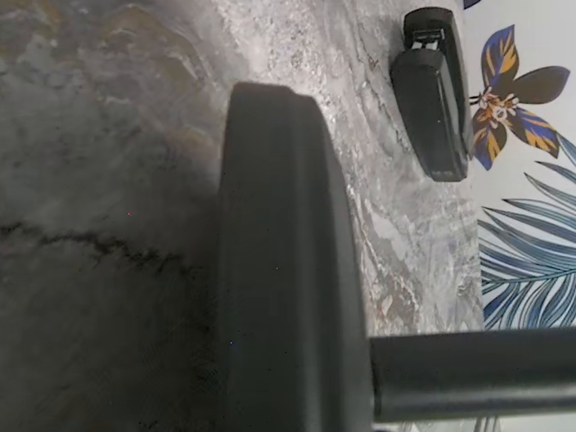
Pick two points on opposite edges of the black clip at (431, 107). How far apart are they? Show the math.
Physical span ≈ 10.2 cm
Edge pixels: (416, 9), (444, 182)
Span in the image = sqrt((444 - 416)^2 + (182 - 9)^2) = 175 px
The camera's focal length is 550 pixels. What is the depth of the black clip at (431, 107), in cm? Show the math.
Distance from the camera = focal length * physical span / span in the image = 550 * 10.2 / 175 = 32.1 cm
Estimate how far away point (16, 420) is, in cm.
9.5
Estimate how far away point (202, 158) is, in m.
0.143
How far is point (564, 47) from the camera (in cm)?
54.2
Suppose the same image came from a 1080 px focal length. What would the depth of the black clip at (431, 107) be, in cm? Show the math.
Distance from the camera = focal length * physical span / span in the image = 1080 * 10.2 / 175 = 62.9 cm
